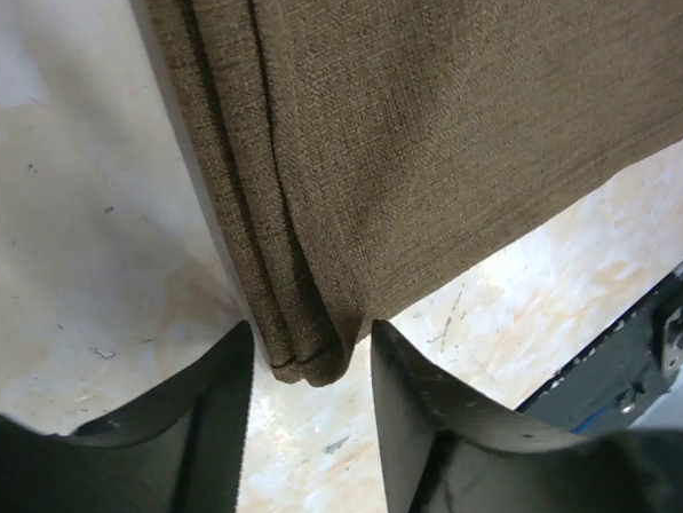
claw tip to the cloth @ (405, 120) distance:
0.068 meters
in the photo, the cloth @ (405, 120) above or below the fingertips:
above
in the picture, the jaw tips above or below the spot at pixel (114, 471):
above
